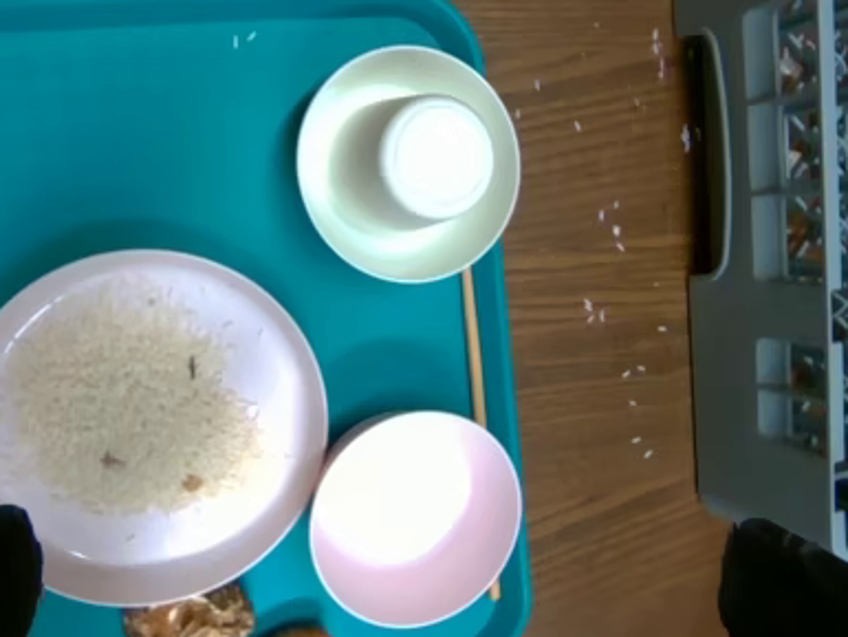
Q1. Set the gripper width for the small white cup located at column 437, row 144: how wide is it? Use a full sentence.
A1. In reality, the small white cup located at column 437, row 144 is 54 millimetres wide.

